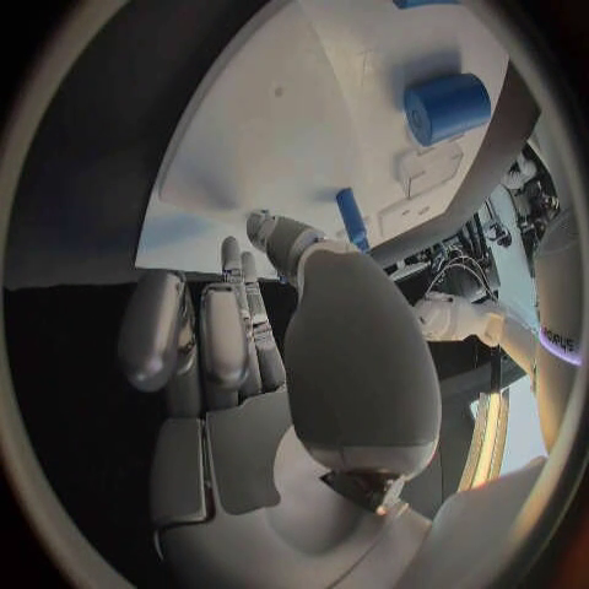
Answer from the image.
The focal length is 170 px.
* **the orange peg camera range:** Can't see any orange peg.
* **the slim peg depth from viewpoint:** 12.5 centimeters.
